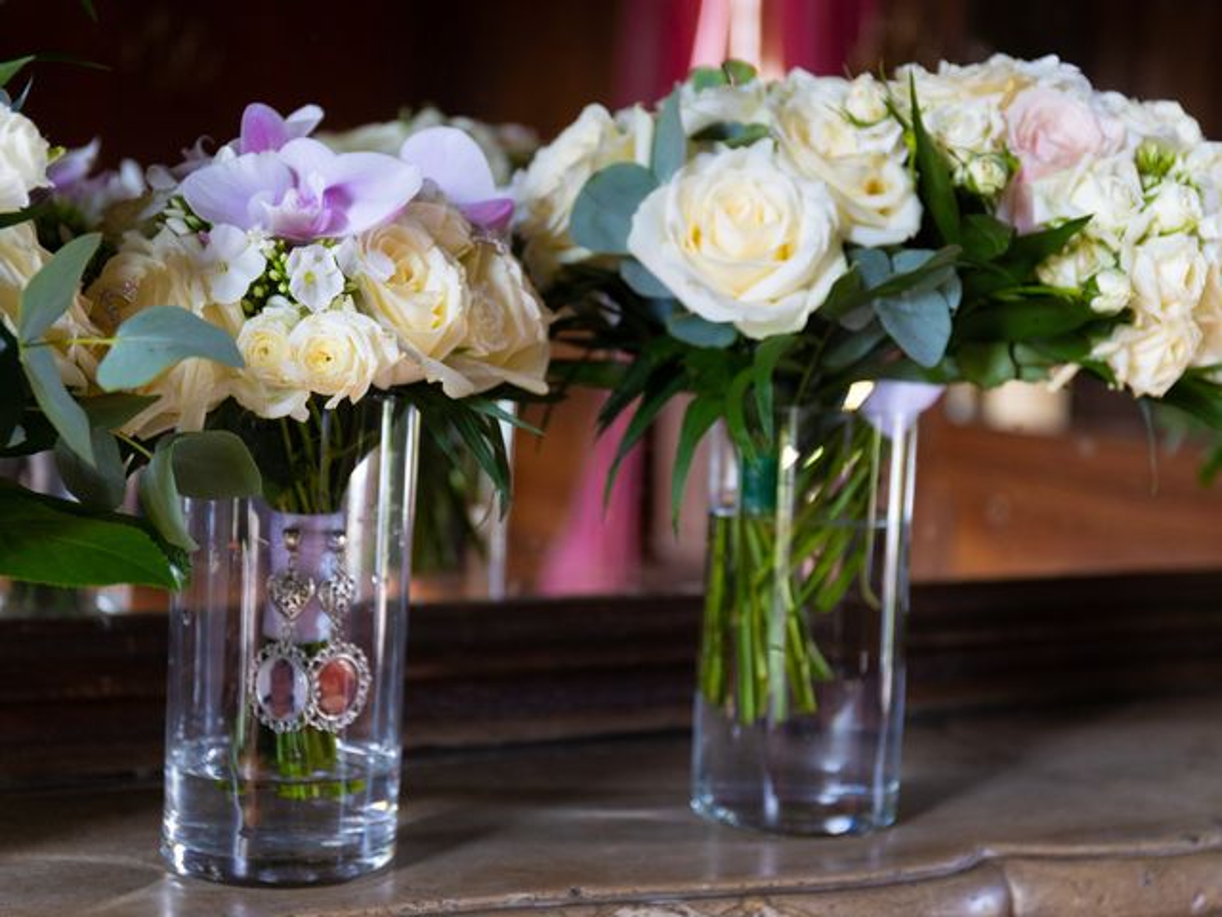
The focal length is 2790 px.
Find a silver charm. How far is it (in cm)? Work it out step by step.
Pixel: (337, 686)
Opposite edges: (329, 730), (346, 642)
Span in pixels = √((346 - 329)² + (730 - 642)²) = 90 px
Real span ≈ 3.7 cm
Depth = focal length · real span / span in pixels = 2790 · 3.7 / 90 = 114.7 cm
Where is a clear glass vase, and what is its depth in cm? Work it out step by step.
Pixel: (293, 658)
Opposite edges: (254, 879), (346, 405)
Span in pixels = √((346 - 254)² + (879 - 405)²) = 483 px
Real span ≈ 19.9 cm
Depth = focal length · real span / span in pixels = 2790 · 19.9 / 483 = 115.0 cm
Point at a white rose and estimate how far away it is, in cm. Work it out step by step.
Pixel: (741, 239)
Opposite edges: (642, 203), (839, 276)
Span in pixels = √((839 - 642)² + (276 - 203)²) = 210 px
Real span ≈ 8.9 cm
Depth = focal length · real span / span in pixels = 2790 · 8.9 / 210 = 118.2 cm
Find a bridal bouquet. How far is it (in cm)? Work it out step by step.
Pixel: (333, 297)
Opposite edges: (100, 274), (543, 316)
Span in pixels = √((543 - 100)² + (316 - 274)²) = 445 px
Real span ≈ 17.5 cm
Depth = focal length · real span / span in pixels = 2790 · 17.5 / 445 = 109.7 cm
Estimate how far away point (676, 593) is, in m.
1.518
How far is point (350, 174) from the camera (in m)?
1.098
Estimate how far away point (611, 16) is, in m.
1.594
